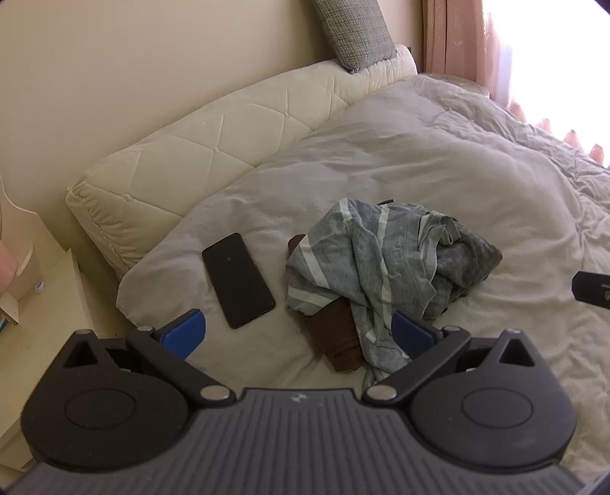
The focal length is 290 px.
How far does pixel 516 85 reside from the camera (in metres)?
1.202

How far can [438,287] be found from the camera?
0.349 m

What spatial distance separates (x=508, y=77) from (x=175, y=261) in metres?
1.999

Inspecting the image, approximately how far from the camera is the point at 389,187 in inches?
21.91

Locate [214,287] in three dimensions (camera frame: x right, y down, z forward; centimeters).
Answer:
(-14.2, 7.5, 44.5)

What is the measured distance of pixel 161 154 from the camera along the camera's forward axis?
54.7 cm

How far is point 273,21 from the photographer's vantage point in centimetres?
71.8

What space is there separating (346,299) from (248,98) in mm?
585

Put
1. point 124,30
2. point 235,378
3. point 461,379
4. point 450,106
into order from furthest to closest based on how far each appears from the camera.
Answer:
point 450,106 > point 124,30 > point 235,378 > point 461,379

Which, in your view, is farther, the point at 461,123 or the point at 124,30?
the point at 461,123

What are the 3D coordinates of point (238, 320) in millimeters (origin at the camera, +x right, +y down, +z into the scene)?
(-93, 117, 404)

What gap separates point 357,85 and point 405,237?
2.433ft

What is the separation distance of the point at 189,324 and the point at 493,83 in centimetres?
201.8

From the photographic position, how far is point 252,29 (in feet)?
2.256

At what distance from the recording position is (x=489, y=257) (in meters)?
0.359

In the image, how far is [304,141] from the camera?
70.1 centimetres

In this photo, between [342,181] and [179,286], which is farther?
[342,181]

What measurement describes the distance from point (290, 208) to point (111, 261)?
1.647ft

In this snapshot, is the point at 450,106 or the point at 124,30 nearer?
the point at 124,30

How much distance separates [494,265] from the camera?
1.185 feet

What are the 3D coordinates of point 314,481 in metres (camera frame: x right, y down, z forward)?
(0.002, 0.041, 0.035)

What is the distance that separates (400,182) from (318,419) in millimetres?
571

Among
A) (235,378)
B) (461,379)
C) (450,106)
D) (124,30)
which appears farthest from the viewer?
(450,106)
